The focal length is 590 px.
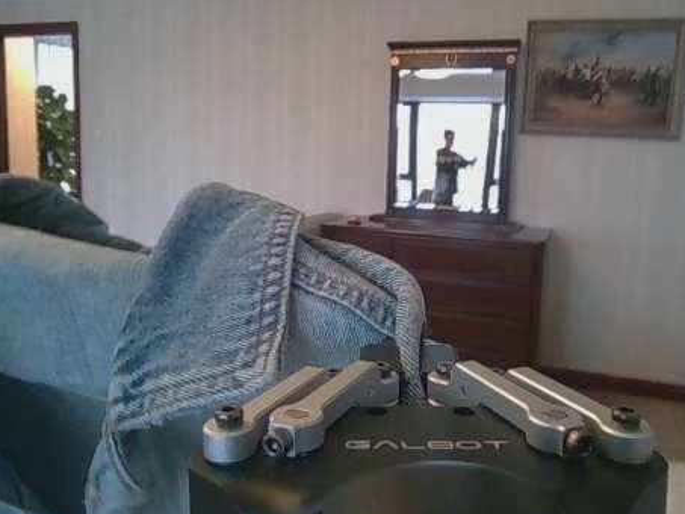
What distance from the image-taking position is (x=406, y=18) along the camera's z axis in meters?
3.30

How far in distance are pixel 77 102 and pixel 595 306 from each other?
12.199 feet

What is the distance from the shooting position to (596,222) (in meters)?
3.11

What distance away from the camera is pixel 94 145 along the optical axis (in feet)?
14.06

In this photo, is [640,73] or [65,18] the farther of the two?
[65,18]

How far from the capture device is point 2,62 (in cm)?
449.0

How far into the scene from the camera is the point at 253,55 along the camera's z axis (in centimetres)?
369.6

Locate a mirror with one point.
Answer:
(452, 130)

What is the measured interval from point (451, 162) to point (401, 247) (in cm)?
64.0

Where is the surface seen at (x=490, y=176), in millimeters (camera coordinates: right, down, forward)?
(828, -454, 3248)

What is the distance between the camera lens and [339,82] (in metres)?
3.52

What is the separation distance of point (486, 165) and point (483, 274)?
0.69 metres

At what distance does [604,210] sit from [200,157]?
253.8cm

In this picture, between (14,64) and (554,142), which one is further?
(14,64)

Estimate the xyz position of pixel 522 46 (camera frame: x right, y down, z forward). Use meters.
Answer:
(0.972, -1.141, 3.080)

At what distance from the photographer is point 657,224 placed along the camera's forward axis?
300.1cm

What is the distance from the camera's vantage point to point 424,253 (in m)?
3.00

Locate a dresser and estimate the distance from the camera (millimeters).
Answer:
[468, 283], 2941 millimeters

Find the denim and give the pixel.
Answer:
(250,291)

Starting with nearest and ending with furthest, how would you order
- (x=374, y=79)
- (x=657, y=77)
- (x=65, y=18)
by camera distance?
1. (x=657, y=77)
2. (x=374, y=79)
3. (x=65, y=18)
